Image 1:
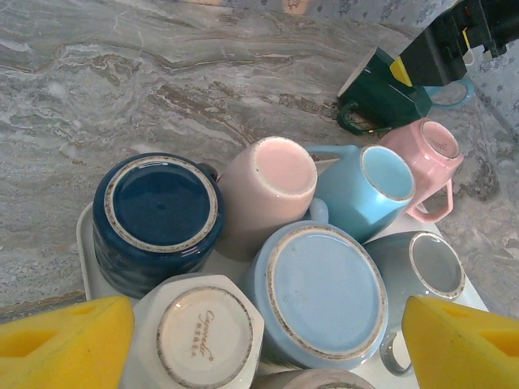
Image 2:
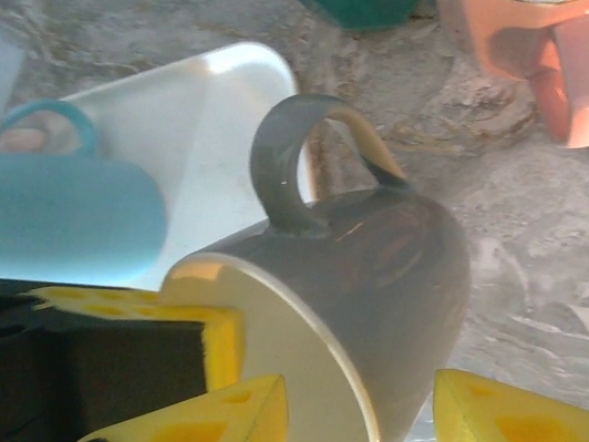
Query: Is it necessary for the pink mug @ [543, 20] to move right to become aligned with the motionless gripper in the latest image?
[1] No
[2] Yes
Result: [1] No
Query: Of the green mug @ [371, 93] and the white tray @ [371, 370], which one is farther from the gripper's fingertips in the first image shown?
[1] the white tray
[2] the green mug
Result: [2] the green mug
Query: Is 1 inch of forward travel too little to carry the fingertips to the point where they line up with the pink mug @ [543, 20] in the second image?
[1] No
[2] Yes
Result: [2] Yes
